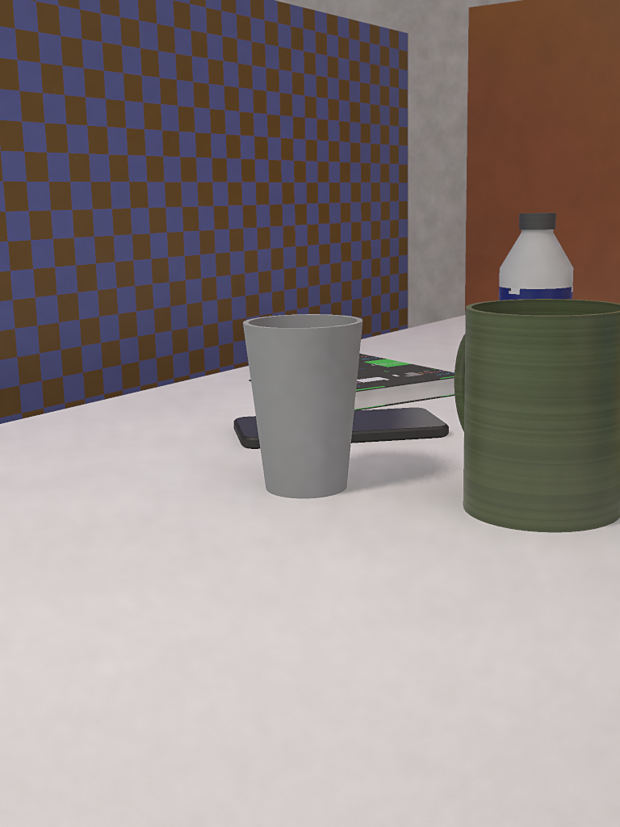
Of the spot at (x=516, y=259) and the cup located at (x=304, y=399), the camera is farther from the spot at (x=516, y=259).
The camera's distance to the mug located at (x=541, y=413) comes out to 48.9 centimetres.
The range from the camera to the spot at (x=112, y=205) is 100.3 centimetres.
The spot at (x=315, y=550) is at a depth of 48.2 centimetres.
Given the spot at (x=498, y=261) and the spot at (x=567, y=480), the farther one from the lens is the spot at (x=498, y=261).
